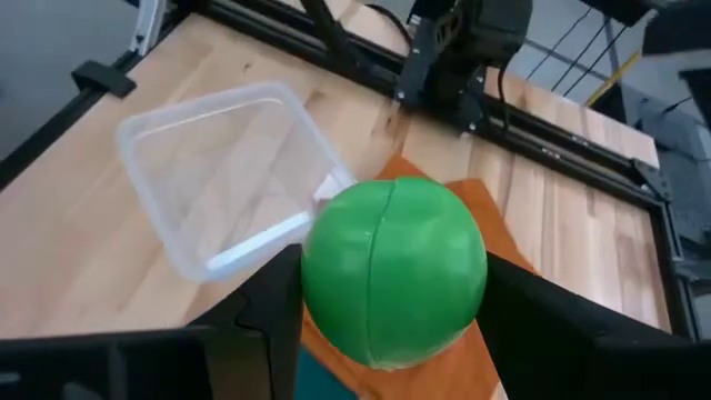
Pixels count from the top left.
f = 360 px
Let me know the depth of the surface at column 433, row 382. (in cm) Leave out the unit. 33.1
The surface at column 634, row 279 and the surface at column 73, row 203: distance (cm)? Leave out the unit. 64.7
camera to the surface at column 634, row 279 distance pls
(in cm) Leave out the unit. 46.7
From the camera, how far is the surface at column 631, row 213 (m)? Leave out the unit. 0.529
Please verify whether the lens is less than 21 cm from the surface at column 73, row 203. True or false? false
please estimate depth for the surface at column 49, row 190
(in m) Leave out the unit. 0.329
